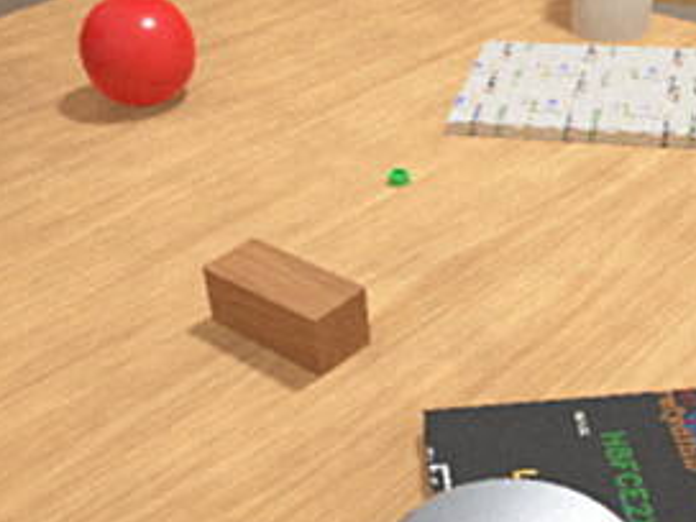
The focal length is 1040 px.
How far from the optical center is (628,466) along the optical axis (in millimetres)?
405

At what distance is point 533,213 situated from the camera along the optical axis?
1.991 ft

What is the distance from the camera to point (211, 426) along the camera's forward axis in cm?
46.9

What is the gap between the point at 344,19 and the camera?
0.906m
